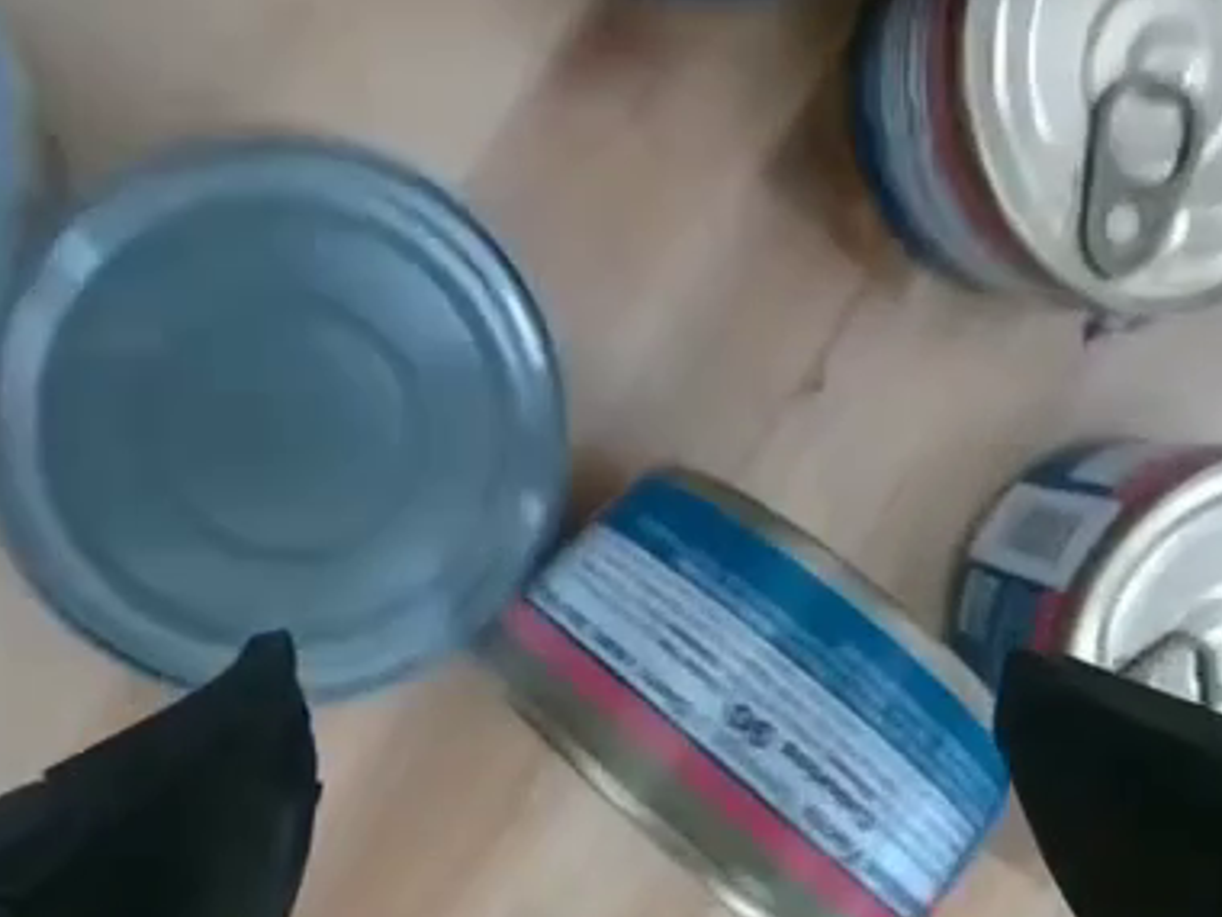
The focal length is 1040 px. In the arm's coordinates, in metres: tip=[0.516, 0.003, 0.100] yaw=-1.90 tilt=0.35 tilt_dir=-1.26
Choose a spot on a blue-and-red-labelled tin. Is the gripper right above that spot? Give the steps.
Blue-and-red-labelled tin: at (741, 686)
Where the gripper would land: (581, 603)
Gap right in the picture ≈ 0.017 m
Gap up in the picture ≈ -0.009 m
Picture right, in the arm's axes = (cos(yaw), sin(yaw)) = (cos(-1.90), sin(-1.90)) = (-0.323, -0.946)
Picture up, in the arm's axes = (-sin(yaw), cos(yaw)) = (0.946, -0.323)
Move = gap right × picture right + gap up × picture up = 0.017 × (-0.323, -0.946) + (-0.009) × (0.946, -0.323) = (-0.014, -0.013) m
Target = tip + move = (0.516, 0.003) + (-0.014, -0.013) = (0.502, -0.010) m
Distance to move = √((-0.014)² + (-0.013)²) = 0.019 m
Lined up (within 0.02 m)? 0.019 < 0.02, so yes
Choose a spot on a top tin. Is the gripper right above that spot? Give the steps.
Top tin: at (274, 416)
Where the gripper would land: (581, 603)
Gap right in the picture ≈ -0.041 m
Gap up in the picture ≈ 0.026 m
Picture right, in the arm's axes = (cos(yaw), sin(yaw)) = (cos(-1.90), sin(-1.90)) = (-0.323, -0.946)
Picture up, in the arm's axes = (-sin(yaw), cos(yaw)) = (0.946, -0.323)
Move = gap right × picture right + gap up × picture up = -0.041 × (-0.323, -0.946) + 0.026 × (0.946, -0.323) = (0.038, 0.030) m
Target = tip + move = (0.516, 0.003) + (0.038, 0.030) = (0.554, 0.033) m
Distance to move = √(0.038² + 0.030²) = 0.048 m
Lined up (within 0.02 m)? 0.048 ≥ 0.02, so no
